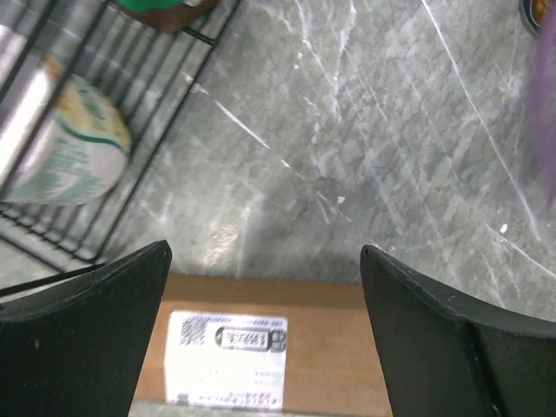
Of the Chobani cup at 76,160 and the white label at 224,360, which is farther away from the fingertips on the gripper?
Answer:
The Chobani cup.
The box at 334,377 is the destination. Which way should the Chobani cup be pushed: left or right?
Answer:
Right.
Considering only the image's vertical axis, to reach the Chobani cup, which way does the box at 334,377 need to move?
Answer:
Up.
